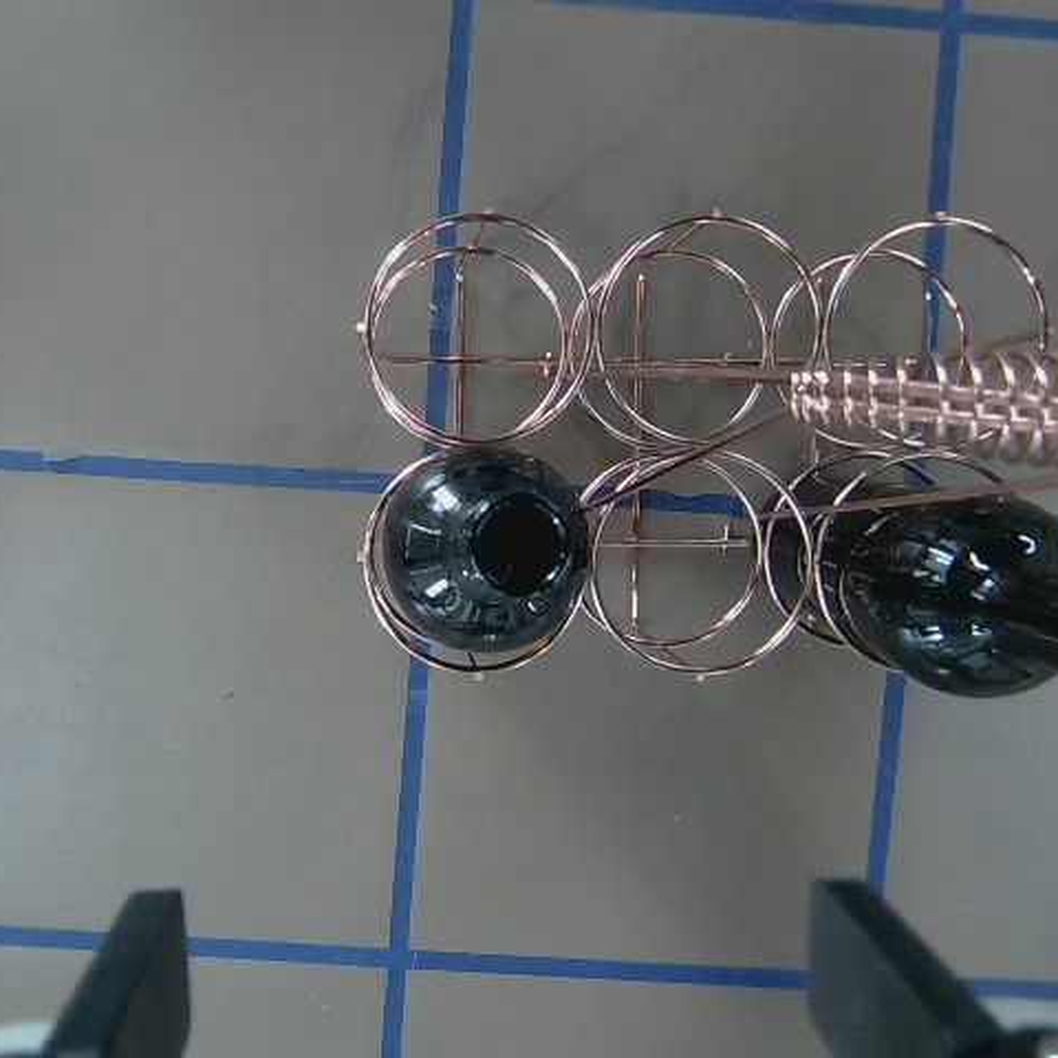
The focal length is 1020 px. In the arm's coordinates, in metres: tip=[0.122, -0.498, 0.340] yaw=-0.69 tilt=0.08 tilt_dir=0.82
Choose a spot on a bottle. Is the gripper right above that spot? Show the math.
Bottle: at (486, 541)
Where the gripper would land: (439, 637)
Offset right in the image ≈ 0.006 m
Offset up in the image ≈ 0.054 m
Image right, in the arm's axes = (cos(yaw), sin(yaw)) = (cos(-0.69), sin(-0.69)) = (0.771, -0.637)
Image up, in the arm's axes = (-sin(yaw), cos(yaw)) = (0.637, 0.771)
Move = offset right × image right + offset up × image up = 0.006 × (0.771, -0.637) + 0.054 × (0.637, 0.771) = (0.039, 0.038) m
Goal = tip + move = (0.122, -0.498) + (0.039, 0.038) = (0.161, -0.460) m
Length of the move = √(0.039² + 0.038²) = 0.054 m
Lined up (within 0.02 m)? 0.054 ≥ 0.02, so no
